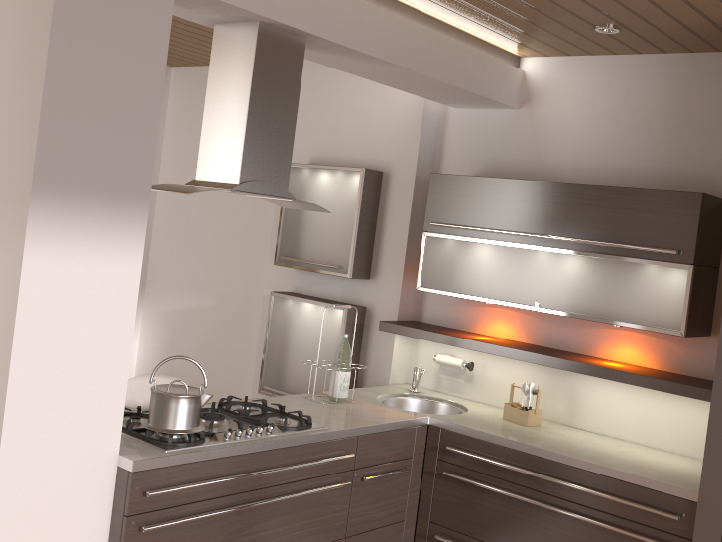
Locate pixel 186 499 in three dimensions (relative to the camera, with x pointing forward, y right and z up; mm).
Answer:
(3042, -587, -773)

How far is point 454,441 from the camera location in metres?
3.96

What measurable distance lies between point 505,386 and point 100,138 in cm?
251

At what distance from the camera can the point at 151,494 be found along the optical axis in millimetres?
2883

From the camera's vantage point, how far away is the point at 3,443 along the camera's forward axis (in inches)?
103

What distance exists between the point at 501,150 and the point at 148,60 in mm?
2220

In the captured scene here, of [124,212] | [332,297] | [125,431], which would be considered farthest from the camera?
[332,297]

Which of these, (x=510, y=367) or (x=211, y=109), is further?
(x=510, y=367)

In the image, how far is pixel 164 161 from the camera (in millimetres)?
6365

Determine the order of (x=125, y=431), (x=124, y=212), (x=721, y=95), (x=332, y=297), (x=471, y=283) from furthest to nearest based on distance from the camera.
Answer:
(x=332, y=297) > (x=471, y=283) > (x=721, y=95) > (x=125, y=431) > (x=124, y=212)

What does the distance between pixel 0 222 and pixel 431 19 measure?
208 centimetres

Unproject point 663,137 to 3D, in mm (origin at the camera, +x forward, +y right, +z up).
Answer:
(3945, 1388, 611)

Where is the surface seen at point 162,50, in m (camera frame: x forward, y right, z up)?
(2.82, -0.63, 0.70)

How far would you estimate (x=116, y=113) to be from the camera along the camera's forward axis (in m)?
2.73

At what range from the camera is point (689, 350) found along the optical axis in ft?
12.6

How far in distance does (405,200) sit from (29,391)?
2.52 meters

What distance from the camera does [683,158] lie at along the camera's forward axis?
3.88 m

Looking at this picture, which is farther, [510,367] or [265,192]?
[510,367]

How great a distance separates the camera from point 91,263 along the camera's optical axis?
108 inches

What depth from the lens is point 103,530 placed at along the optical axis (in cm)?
290

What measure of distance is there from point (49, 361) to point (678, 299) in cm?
241

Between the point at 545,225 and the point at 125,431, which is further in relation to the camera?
the point at 545,225

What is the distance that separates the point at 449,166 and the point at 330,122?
81 cm
